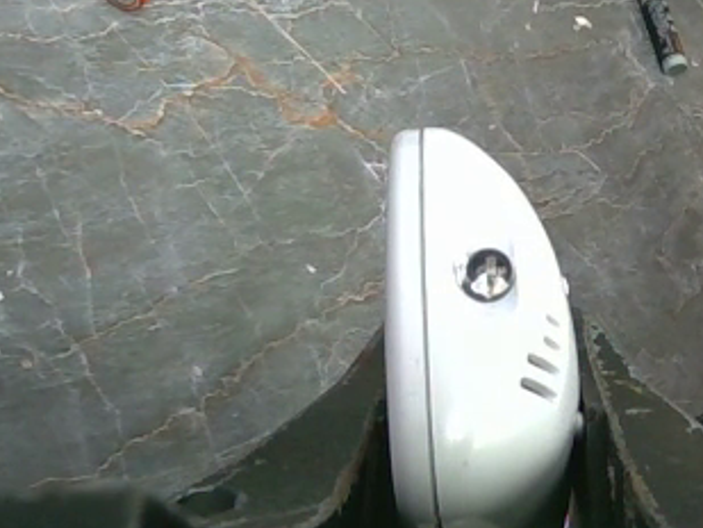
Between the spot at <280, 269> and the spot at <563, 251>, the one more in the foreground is the spot at <280, 269>.
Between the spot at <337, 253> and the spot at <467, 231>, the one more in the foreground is the spot at <467, 231>.
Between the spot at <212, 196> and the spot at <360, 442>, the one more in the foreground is the spot at <360, 442>.
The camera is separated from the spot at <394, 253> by 9.0 centimetres.
